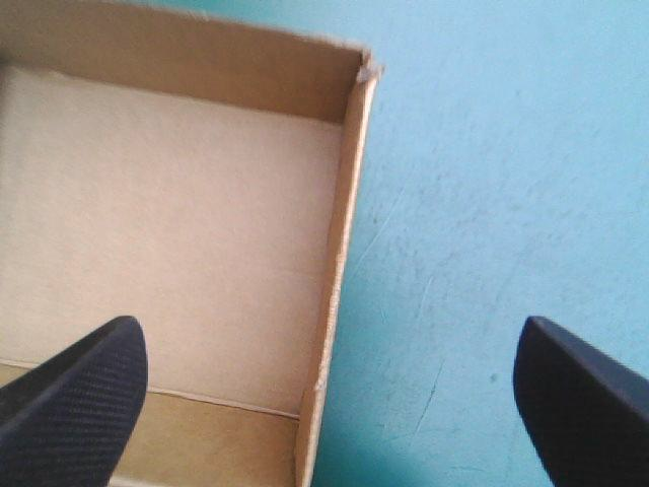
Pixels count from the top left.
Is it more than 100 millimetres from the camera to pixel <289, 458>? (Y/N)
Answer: Y.
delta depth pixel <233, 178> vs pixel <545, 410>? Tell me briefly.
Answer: Around 204 millimetres, I think.
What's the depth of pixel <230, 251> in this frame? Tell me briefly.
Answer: Looks like 310 millimetres.
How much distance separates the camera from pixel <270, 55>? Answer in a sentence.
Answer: It's roughly 219 millimetres from the lens.
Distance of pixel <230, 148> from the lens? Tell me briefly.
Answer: Approximately 312 millimetres.
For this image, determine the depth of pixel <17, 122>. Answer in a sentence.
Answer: The depth is 314 millimetres.
